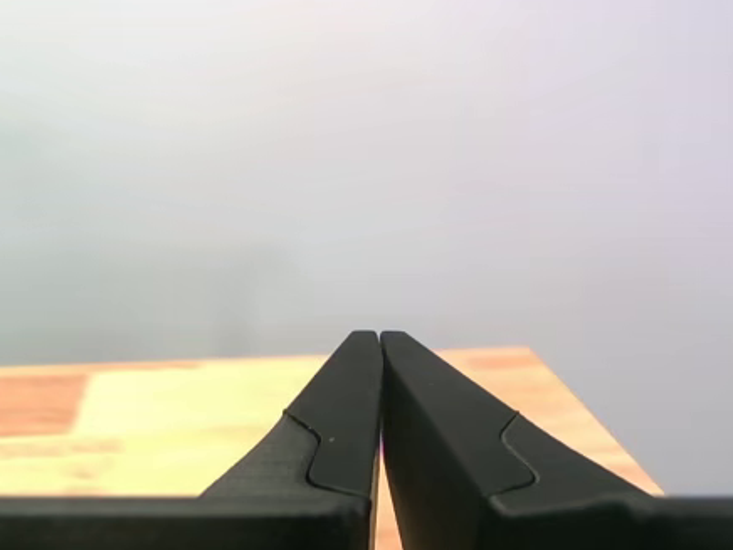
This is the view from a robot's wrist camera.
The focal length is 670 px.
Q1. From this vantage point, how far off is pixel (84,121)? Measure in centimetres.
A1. approximately 92.4cm

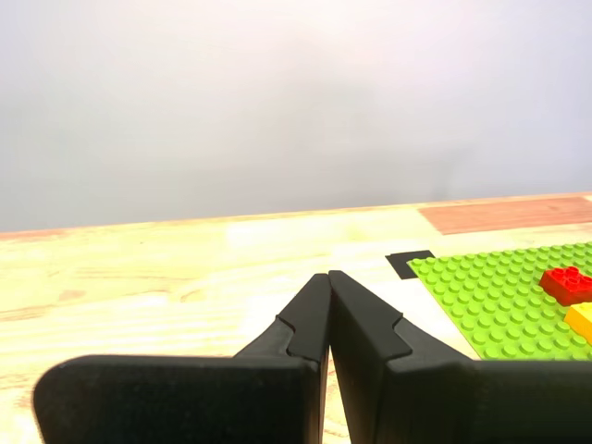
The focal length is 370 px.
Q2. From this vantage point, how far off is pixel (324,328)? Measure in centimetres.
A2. approximately 6.9cm

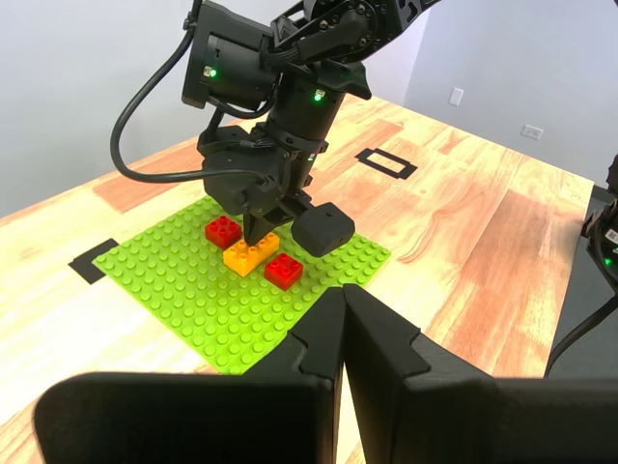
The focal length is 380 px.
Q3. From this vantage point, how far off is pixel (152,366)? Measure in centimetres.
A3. approximately 34.3cm

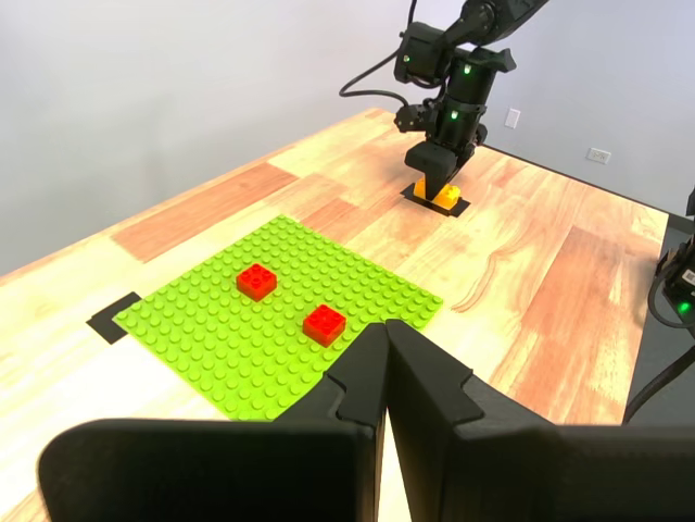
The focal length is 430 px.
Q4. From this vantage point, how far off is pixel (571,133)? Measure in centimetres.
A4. approximately 241.3cm

